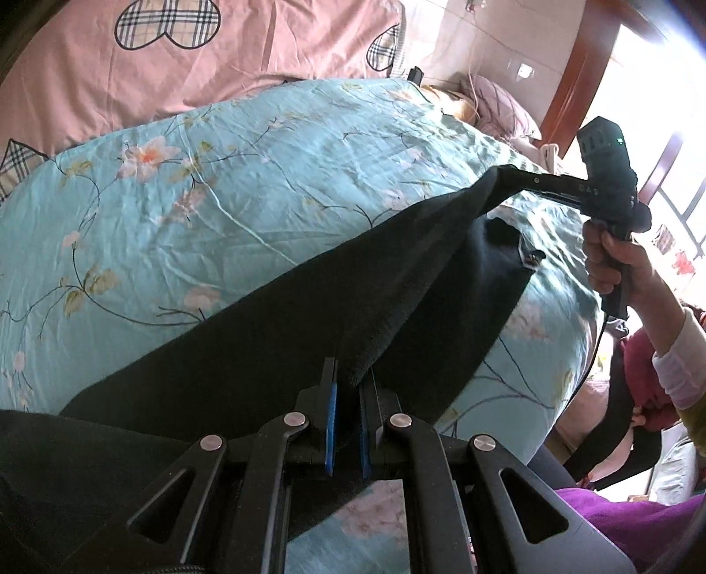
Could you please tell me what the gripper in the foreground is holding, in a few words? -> A piece of black fabric.
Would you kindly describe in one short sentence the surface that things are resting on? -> Things are resting on a bed with a light teal, floral-patterned cover.
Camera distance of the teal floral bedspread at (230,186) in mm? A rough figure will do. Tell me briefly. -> It's 281mm away.
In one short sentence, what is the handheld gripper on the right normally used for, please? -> It is normally used for grasping and moving objects.
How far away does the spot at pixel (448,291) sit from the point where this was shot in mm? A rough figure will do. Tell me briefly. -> Roughly 218mm from the viewpoint.
